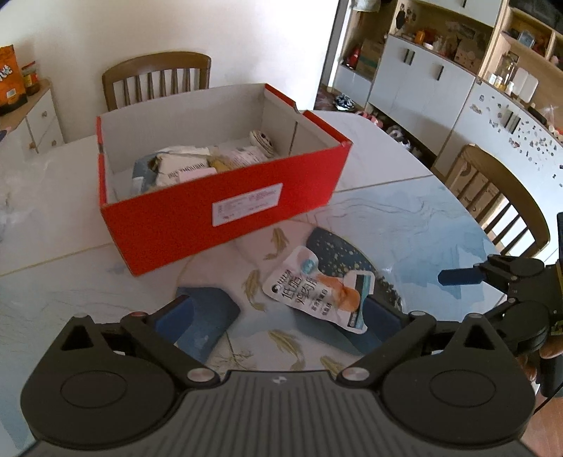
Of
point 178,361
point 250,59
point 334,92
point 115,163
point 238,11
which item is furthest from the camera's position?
point 334,92

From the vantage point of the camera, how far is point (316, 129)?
0.333 meters

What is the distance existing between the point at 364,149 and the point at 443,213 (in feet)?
0.687

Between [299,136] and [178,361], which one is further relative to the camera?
[299,136]

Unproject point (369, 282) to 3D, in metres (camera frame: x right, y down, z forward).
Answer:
(0.098, 0.052, 0.269)

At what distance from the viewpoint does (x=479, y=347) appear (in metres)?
0.066

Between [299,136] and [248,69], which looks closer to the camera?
[299,136]

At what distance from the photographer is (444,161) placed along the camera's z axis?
1800mm

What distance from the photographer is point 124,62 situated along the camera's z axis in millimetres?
726

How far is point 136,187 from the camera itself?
0.273 meters

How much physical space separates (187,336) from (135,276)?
0.306 feet

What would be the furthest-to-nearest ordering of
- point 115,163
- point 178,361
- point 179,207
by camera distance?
1. point 115,163
2. point 179,207
3. point 178,361

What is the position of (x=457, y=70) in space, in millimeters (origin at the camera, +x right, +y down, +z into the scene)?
(1374, -1259, 1367)

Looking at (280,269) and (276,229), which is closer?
(280,269)

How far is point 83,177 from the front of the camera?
0.346 metres

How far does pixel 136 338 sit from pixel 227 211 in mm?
201

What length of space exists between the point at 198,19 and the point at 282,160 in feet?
3.244

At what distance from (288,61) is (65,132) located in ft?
3.582

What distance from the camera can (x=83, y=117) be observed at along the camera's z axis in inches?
32.73

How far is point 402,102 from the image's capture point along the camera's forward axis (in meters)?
1.992

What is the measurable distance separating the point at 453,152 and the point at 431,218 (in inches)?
72.00

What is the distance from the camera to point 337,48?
239.4 cm

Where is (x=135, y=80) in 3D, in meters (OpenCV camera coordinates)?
(-0.586, -0.633, 0.829)
